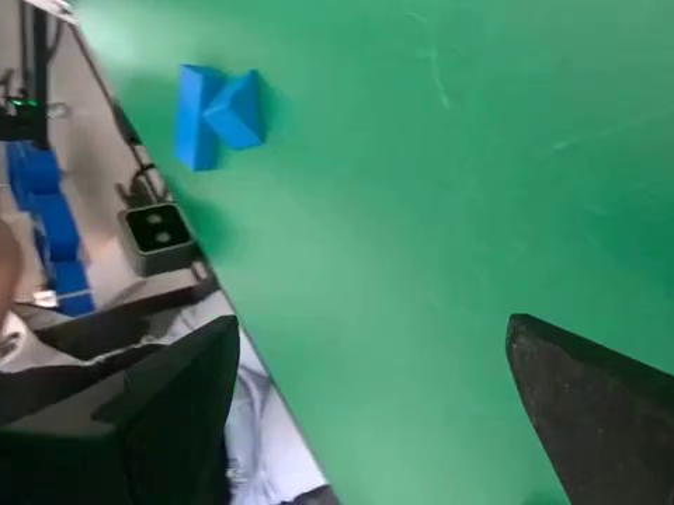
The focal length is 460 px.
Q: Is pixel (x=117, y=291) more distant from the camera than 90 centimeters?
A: No
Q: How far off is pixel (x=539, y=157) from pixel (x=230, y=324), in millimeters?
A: 107 millimeters
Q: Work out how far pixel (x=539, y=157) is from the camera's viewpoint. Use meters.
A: 0.142 meters
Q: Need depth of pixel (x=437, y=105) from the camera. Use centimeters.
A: 16.7 centimeters
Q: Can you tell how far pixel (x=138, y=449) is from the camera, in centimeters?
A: 6.0 centimeters
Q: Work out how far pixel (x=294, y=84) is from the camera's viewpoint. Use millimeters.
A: 227 millimeters
